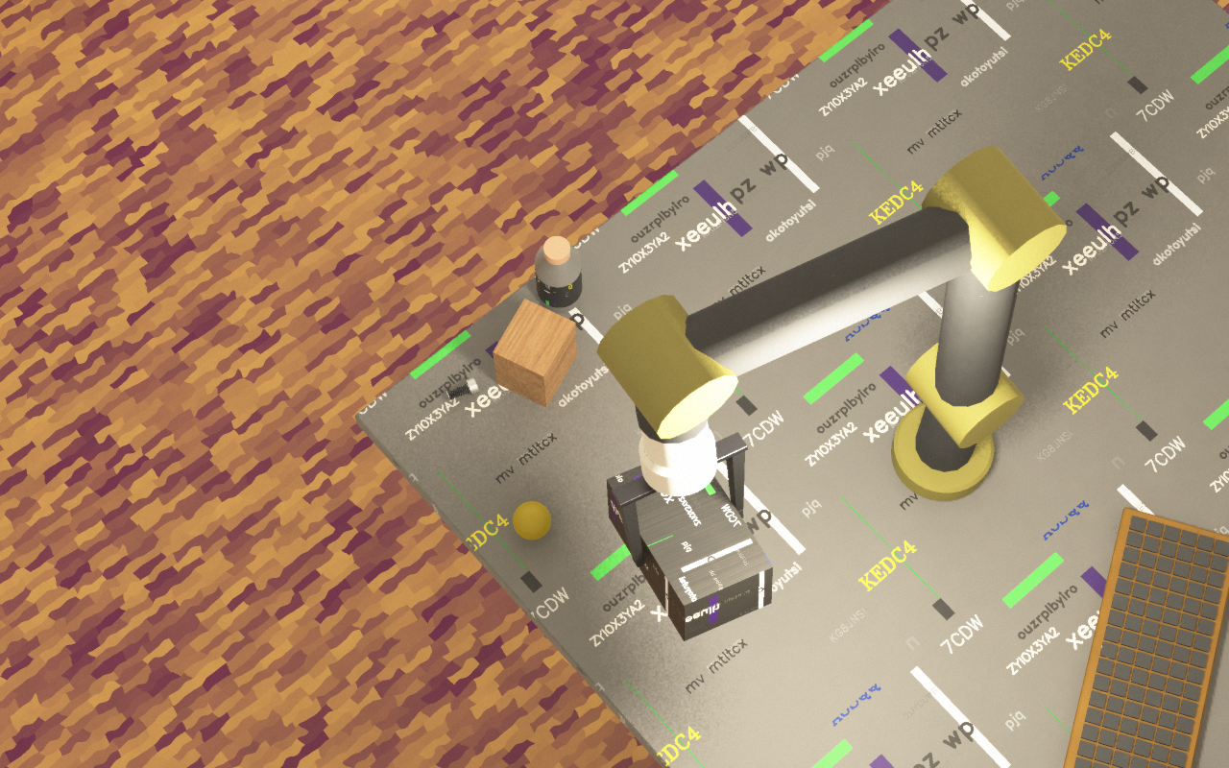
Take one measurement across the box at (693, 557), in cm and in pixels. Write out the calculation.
True span ~ 10.8 cm
Opposite edges: (650, 584), (746, 526)
Span in pixels = sqrt((746 - 650)**2 + (584 - 526)**2) = 112 px
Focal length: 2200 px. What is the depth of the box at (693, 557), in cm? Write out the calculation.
Depth = focal length * true span / span in pixels = 2200 * 10.8 / 112 = 212.1 cm
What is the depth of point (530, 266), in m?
3.638
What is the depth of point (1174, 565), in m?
2.426
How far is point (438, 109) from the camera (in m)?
3.756
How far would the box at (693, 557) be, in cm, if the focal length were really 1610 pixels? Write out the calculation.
Depth = focal length * true span / span in pixels = 1610 * 10.8 / 112 = 155.2 cm
